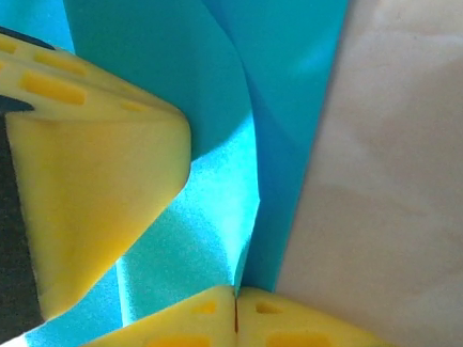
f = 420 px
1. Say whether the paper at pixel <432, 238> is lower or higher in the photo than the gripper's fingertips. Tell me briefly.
The paper at pixel <432, 238> is higher in the photo.
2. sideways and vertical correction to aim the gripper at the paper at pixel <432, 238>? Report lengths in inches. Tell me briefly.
About 1.3 in to the right and 1.1 in up.
